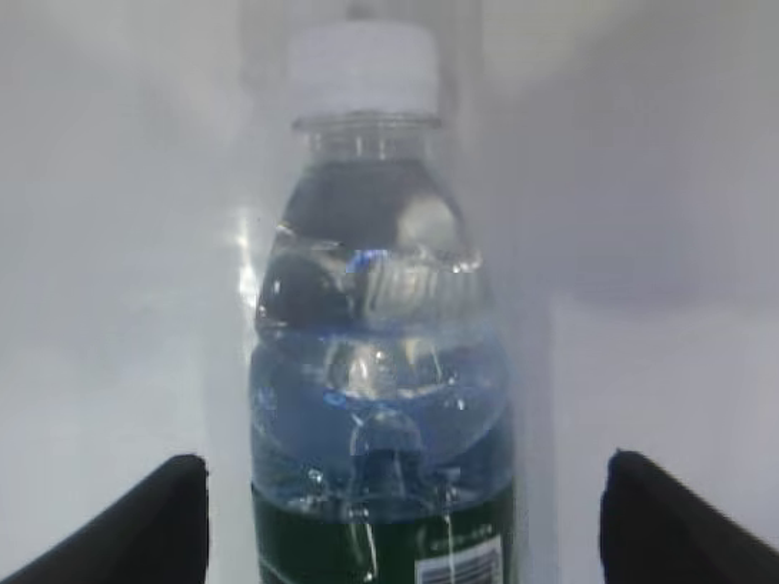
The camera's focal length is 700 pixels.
Which direction and how far sideways to align the fingertips with the bottle? 0.5cm to the left.
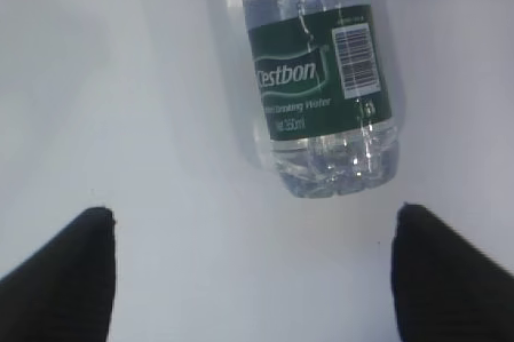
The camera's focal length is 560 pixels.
Which direction and how far sideways to align the fingertips with the bottle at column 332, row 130? 3.8cm to the right.
